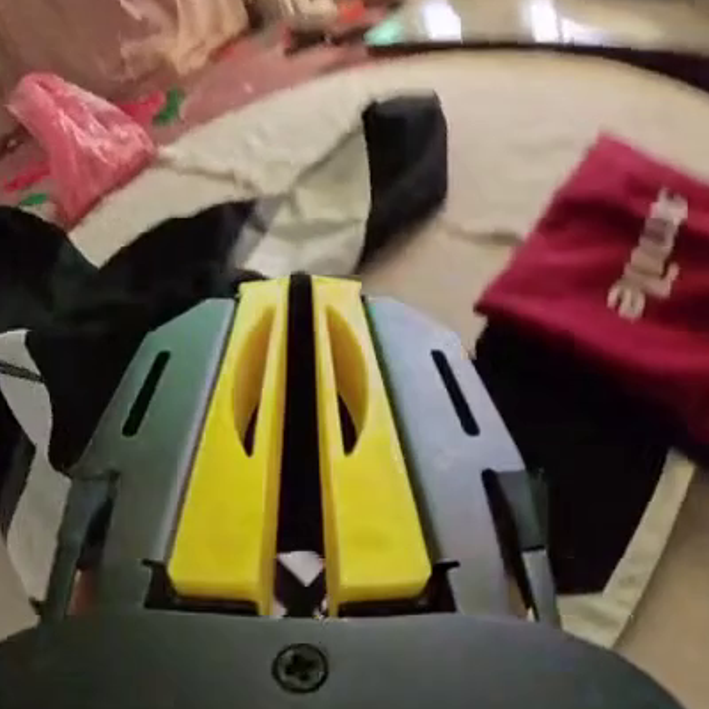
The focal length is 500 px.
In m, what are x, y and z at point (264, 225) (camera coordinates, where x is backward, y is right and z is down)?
(-0.648, -0.121, -0.174)

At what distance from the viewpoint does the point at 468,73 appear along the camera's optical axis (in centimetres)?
80.9

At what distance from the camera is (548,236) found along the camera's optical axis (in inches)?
17.10

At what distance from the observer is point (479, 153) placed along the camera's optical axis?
0.65 m

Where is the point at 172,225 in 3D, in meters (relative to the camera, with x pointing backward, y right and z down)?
(-0.619, -0.244, -0.171)

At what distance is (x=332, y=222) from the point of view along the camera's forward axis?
23.82 inches

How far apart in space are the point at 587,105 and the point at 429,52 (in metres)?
0.39

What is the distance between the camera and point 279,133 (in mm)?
834

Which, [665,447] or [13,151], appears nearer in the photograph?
[665,447]

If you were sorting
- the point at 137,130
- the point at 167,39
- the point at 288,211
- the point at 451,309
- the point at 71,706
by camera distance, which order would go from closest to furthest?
the point at 71,706 → the point at 451,309 → the point at 288,211 → the point at 137,130 → the point at 167,39

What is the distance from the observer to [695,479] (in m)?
0.35

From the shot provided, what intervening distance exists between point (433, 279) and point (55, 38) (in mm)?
2032

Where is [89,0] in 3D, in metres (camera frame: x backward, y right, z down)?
(-1.380, -0.981, -1.321)

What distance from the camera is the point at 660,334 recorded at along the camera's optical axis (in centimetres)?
35.6

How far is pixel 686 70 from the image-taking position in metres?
0.68

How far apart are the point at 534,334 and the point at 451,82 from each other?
0.63 m

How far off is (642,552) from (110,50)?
6.816 ft

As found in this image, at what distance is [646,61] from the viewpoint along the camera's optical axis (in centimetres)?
70.5

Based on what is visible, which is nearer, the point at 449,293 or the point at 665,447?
the point at 665,447

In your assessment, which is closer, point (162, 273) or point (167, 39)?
point (162, 273)

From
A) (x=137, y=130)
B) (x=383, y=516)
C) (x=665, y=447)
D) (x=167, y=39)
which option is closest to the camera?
(x=383, y=516)

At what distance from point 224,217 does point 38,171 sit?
125.3 centimetres

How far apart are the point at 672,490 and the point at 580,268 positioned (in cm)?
19.5
